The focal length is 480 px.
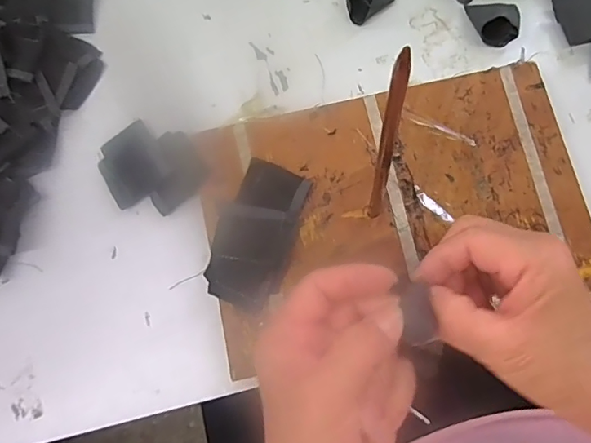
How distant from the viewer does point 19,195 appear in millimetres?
369

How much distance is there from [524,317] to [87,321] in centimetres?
29.5

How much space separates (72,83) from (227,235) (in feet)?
0.575

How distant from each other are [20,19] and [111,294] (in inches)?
8.92

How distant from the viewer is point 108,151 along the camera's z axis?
1.247 feet

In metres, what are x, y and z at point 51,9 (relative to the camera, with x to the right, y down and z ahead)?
(-0.195, -0.172, 0.392)

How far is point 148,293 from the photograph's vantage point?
1.198ft

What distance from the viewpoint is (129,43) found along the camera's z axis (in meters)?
0.394

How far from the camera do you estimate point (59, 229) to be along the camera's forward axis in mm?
378

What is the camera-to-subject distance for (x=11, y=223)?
36.5 centimetres

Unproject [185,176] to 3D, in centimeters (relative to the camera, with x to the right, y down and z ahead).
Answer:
(-8.0, -3.5, 36.7)

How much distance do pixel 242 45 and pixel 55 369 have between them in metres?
0.274

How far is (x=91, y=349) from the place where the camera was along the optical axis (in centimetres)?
36.4

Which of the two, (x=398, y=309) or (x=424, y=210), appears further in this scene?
(x=424, y=210)

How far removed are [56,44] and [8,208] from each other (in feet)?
0.430

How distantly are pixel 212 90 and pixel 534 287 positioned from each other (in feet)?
0.912

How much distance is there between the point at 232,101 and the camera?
0.376 metres

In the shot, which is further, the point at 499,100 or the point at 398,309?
the point at 499,100

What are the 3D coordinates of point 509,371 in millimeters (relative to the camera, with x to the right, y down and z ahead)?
(97, 67, 215)

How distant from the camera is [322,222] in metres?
0.347
